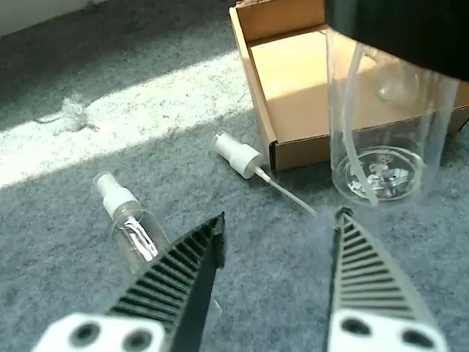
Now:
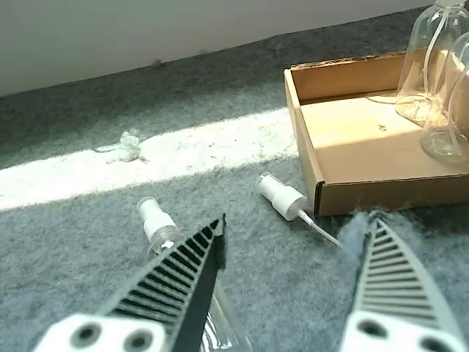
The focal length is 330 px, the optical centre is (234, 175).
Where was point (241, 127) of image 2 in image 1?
[191, 79]
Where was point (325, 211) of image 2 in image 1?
[281, 167]
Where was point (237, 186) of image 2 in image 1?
[194, 147]
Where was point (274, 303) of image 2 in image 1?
[239, 260]
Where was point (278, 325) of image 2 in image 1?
[244, 280]
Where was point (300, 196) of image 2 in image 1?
[256, 153]
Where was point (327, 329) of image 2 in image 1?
[289, 278]
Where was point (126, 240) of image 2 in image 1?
[89, 216]
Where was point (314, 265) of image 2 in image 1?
[274, 220]
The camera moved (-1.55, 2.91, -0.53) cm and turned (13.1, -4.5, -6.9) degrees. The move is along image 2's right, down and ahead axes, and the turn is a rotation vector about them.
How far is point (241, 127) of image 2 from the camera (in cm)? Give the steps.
Match in image 1: (191, 79)
Lens distortion: small
Corrected for the turn = (191, 79) rotated by (-13.1, 4.5, 6.9) degrees = (225, 155)
Shift in y = 155 - 127 = 28 px
Pixels from centre = 155 - 175 = -20 px
Depth = (focal length * move down - pixels from centre * move ahead) / shift = (330 * 2.91 - (-20) * (-0.53)) / 28 = (960.3 - 10.6) / 28 = 949.7 / 28 = 33.9 cm
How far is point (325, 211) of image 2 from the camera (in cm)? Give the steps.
Match in image 1: (281, 167)
Lens distortion: small
Corrected for the turn = (281, 167) rotated by (-13.1, 4.5, 6.9) degrees = (305, 251)
Shift in y = 251 - 211 = 40 px
Pixels from centre = 251 - 175 = 76 px
Depth = (focal length * move down - pixels from centre * move ahead) / shift = (330 * 2.91 - 76 * (-0.53)) / 40 = (960.3 - (-40.28)) / 40 = 1000.58 / 40 = 25.0 cm
